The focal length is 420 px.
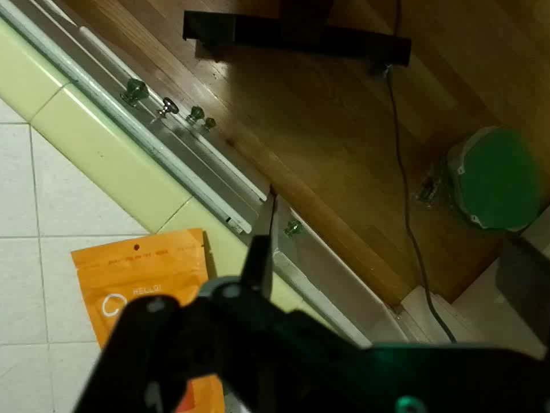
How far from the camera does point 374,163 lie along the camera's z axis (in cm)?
128.8

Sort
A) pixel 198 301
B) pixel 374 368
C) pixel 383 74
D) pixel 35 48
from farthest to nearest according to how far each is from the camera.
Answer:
1. pixel 383 74
2. pixel 35 48
3. pixel 198 301
4. pixel 374 368

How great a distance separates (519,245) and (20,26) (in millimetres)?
470

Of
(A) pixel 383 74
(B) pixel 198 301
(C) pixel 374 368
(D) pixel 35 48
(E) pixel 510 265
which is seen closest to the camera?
(C) pixel 374 368

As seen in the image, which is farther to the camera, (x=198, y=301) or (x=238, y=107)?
(x=238, y=107)

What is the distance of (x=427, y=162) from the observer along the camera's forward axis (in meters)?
1.286

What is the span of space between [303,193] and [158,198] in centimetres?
92.3

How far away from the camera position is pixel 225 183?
511 mm

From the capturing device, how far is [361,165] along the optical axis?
129.1 cm

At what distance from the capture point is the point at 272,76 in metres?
1.259

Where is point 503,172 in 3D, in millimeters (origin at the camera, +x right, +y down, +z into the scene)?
(650, -95, 1153)

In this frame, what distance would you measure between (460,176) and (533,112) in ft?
1.181

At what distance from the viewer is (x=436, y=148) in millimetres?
1280

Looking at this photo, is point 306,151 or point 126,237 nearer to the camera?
point 126,237

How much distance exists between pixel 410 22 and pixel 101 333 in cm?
118.2

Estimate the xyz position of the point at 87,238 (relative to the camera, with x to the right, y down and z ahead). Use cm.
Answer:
(-18.2, 3.2, 42.3)

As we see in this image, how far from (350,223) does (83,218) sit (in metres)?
0.999

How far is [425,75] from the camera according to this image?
4.080 ft

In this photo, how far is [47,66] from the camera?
1.326ft

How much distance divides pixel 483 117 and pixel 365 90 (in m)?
0.379

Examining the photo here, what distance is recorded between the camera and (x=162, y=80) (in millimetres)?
1277

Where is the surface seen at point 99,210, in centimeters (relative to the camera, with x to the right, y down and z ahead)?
(-16.9, 0.4, 42.0)

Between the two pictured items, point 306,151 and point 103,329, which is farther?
point 306,151
